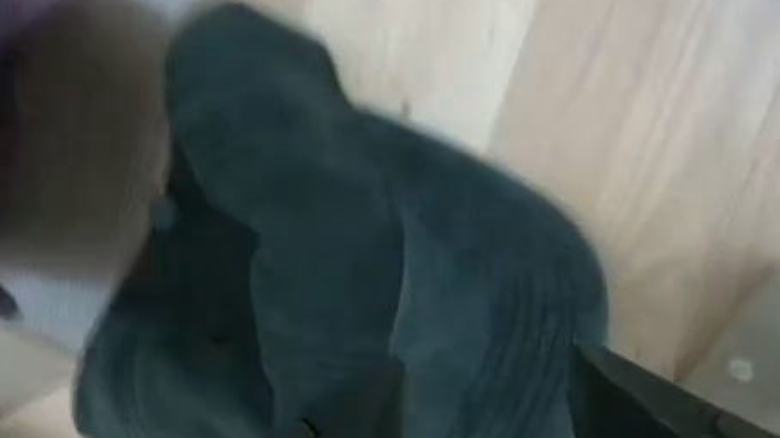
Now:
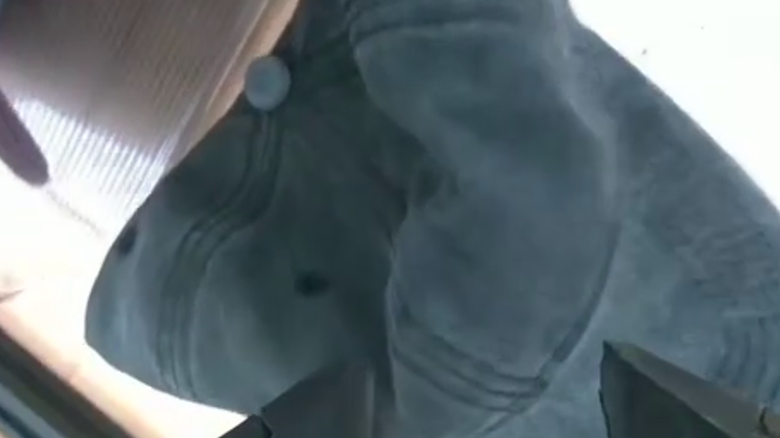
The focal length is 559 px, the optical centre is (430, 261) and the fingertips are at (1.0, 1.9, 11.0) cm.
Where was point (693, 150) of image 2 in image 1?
[454, 165]
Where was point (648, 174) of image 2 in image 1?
[420, 188]
